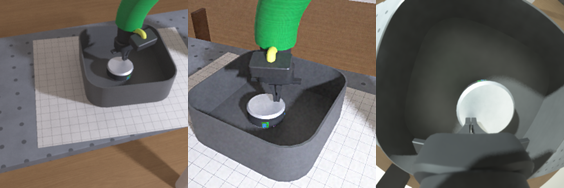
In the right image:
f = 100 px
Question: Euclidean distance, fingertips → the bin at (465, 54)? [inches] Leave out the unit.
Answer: 4.0

